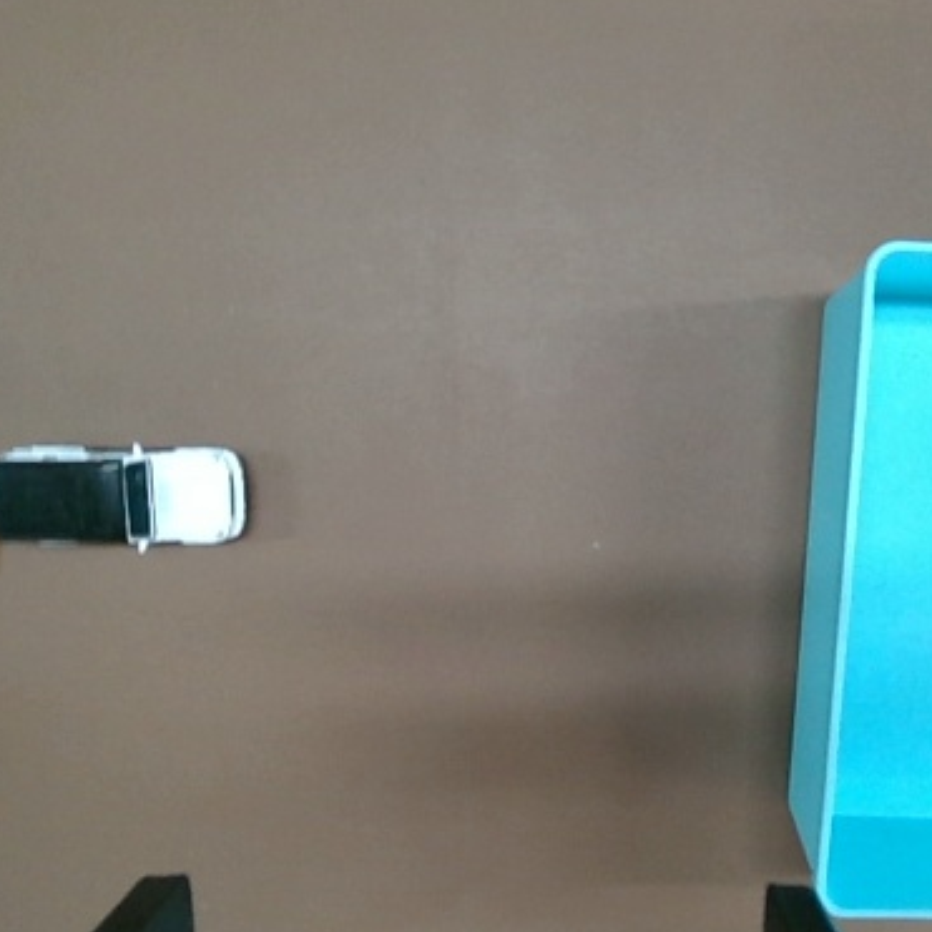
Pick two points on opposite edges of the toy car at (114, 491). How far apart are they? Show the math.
Physical span ≈ 4.9 cm
Endpoints: (114, 448), (114, 541)
Span in the image = 541 - 448 = 93 px
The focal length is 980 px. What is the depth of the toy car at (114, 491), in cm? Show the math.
Depth = focal length × physical span / span in the image = 980 × 4.9 / 93 = 51.6 cm
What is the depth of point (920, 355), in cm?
53.0
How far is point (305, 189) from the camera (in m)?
0.52
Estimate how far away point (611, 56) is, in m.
0.51
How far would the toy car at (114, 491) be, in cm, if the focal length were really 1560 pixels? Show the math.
Depth = focal length × physical span / span in the image = 1560 × 4.9 / 93 = 82.2 cm
